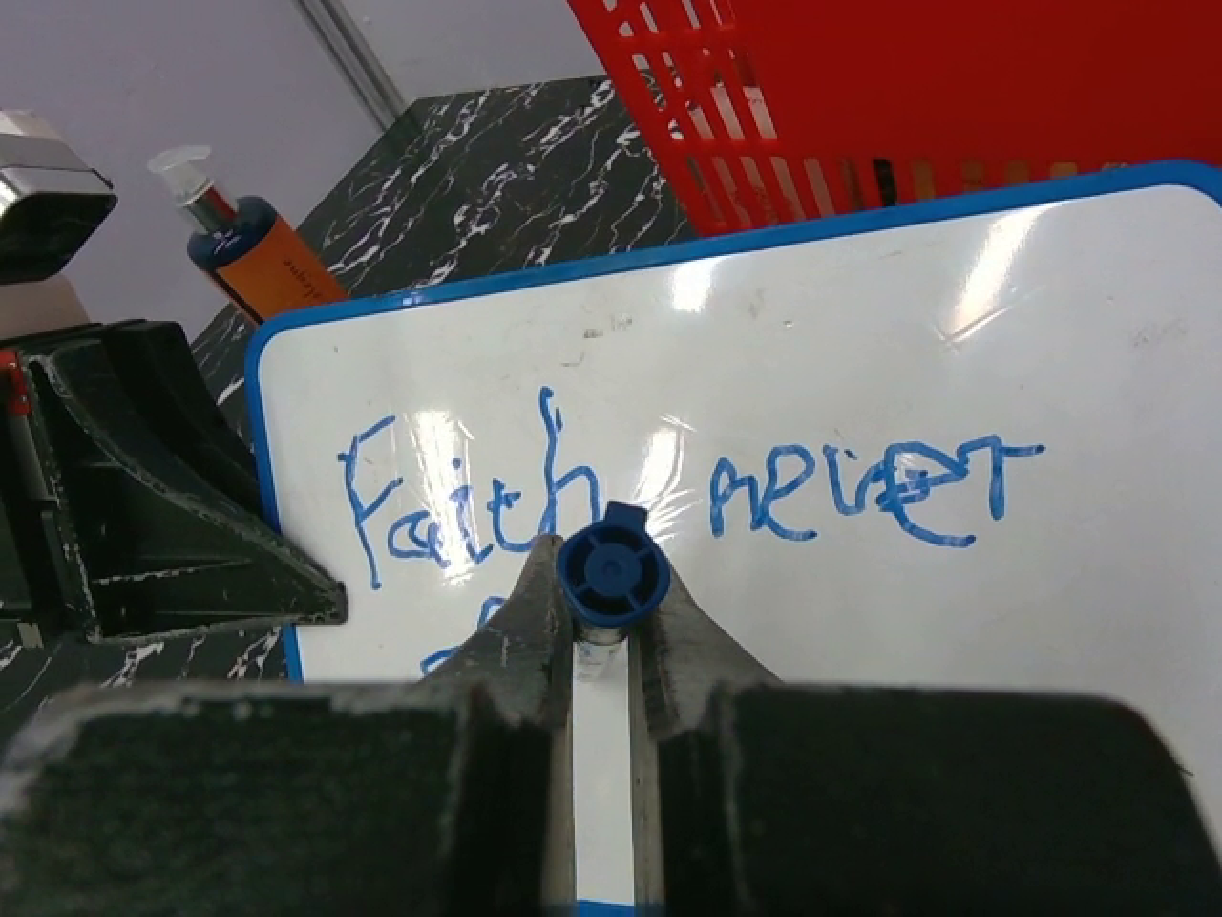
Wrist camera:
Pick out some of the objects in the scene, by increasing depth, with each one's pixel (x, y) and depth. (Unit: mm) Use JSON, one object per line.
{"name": "whiteboard", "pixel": [974, 440], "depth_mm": 198}
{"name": "red plastic basket", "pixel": [757, 113], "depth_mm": 297}
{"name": "orange bottle", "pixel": [243, 245], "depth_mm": 418}

